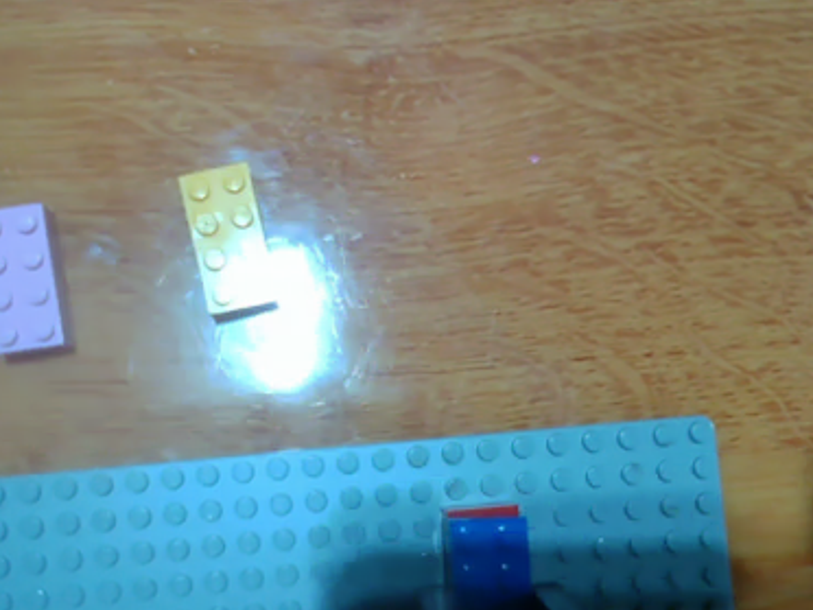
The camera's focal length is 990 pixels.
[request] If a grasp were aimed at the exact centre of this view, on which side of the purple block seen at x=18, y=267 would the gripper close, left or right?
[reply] right
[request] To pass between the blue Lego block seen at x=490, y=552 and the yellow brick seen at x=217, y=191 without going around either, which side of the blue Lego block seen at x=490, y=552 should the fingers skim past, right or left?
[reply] left
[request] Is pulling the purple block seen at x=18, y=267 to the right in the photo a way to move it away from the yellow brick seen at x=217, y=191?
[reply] no
